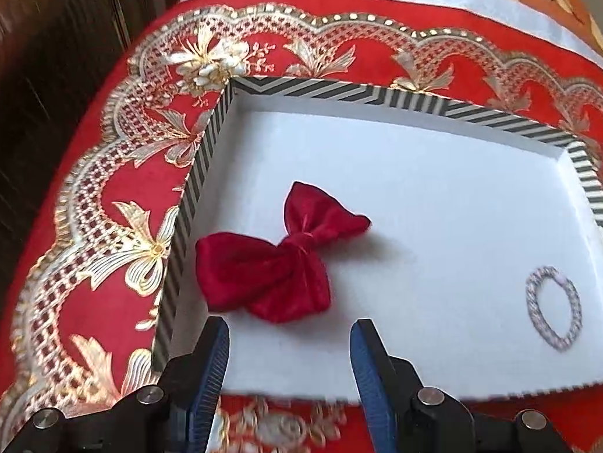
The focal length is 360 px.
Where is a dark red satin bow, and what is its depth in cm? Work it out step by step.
Pixel: (277, 281)
Edge pixels: (208, 306), (362, 215)
Apparent size = sqrt((362 - 208)^2 + (306 - 215)^2) = 179 px
True size: about 10.3 cm
Distance from the camera = focal length * true size / apparent size = 360 * 10.3 / 179 = 20.7 cm
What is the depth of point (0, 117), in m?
0.285
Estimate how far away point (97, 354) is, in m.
0.192
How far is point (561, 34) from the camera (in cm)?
32.0
